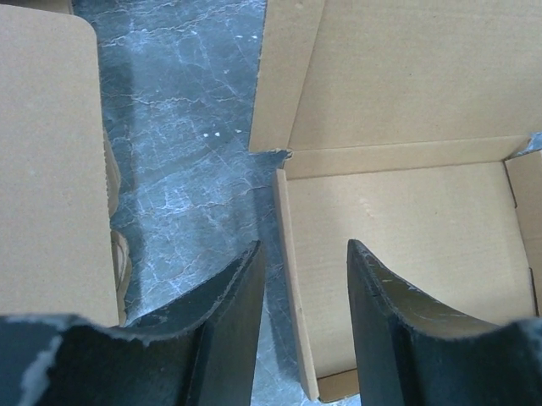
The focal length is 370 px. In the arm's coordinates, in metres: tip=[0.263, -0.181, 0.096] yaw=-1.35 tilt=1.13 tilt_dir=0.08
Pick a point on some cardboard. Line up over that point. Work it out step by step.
Cardboard: pixel (28, 255)
Spot straight below the gripper: (267, 263)
Gap right in the picture: about -0.117 m
Gap up in the picture: about 0.000 m
Picture right, in the arm's axes = (cos(yaw), sin(yaw)) = (cos(-1.35), sin(-1.35)) = (0.219, -0.976)
Picture up, in the arm's axes = (-sin(yaw), cos(yaw)) = (0.976, 0.219)
Move = gap right * picture right + gap up * picture up = -0.117 * (0.219, -0.976) + 0.000 * (0.976, 0.219) = (-0.026, 0.114) m
Goal = tip + move = (0.263, -0.181) + (-0.026, 0.114) = (0.237, -0.067) m
Distance to move = sqrt((-0.026)^2 + 0.114^2) = 0.117 m
Lined up to begin with (within 0.02 m)? 0.117 >= 0.02, so no
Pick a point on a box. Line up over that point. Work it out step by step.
Box: pixel (410, 88)
Spot straight below the gripper: (267, 263)
Gap right in the picture: about 0.060 m
Gap up in the picture: about 0.087 m
Picture right, in the arm's axes = (cos(yaw), sin(yaw)) = (cos(-1.35), sin(-1.35)) = (0.219, -0.976)
Picture up, in the arm's axes = (-sin(yaw), cos(yaw)) = (0.976, 0.219)
Move = gap right * picture right + gap up * picture up = 0.060 * (0.219, -0.976) + 0.087 * (0.976, 0.219) = (0.098, -0.040) m
Goal = tip + move = (0.263, -0.181) + (0.098, -0.040) = (0.361, -0.221) m
Distance to move = sqrt(0.098^2 + (-0.040)^2) = 0.106 m
Lined up to begin with (within 0.02 m)? 0.106 >= 0.02, so no
